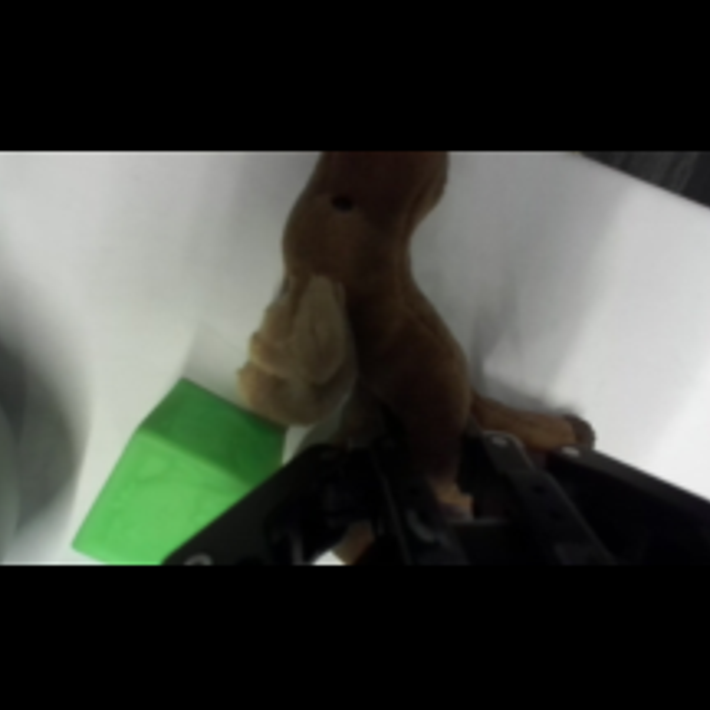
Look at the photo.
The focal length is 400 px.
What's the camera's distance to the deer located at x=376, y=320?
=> The depth is 13.0 cm.
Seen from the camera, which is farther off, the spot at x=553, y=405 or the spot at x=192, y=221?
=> That's the spot at x=553, y=405.
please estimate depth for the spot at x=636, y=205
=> It's 17.3 cm away.
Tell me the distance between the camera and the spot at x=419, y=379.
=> 13.2 cm, roughly.
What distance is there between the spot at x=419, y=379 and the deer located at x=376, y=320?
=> ~2.4 cm
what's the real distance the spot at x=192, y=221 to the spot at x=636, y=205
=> 18.6 cm
